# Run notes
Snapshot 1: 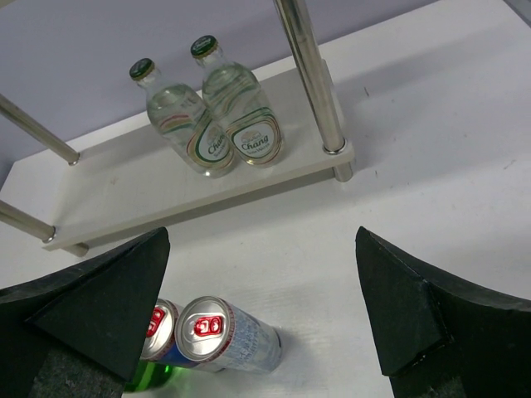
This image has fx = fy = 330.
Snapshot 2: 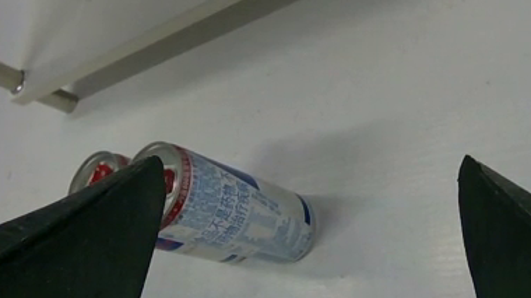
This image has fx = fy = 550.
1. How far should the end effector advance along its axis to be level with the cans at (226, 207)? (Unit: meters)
0.08
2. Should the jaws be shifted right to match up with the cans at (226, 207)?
nope
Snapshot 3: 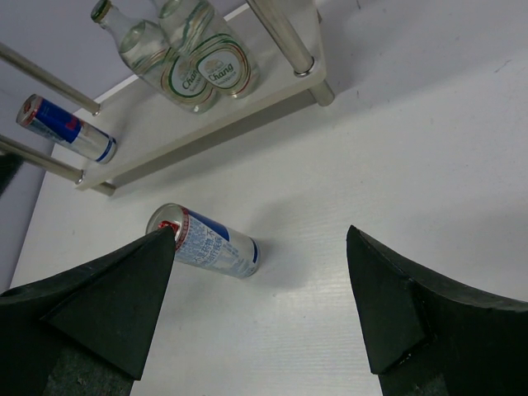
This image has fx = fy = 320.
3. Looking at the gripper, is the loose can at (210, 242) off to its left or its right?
left
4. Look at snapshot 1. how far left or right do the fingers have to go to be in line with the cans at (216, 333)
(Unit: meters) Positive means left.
+0.04
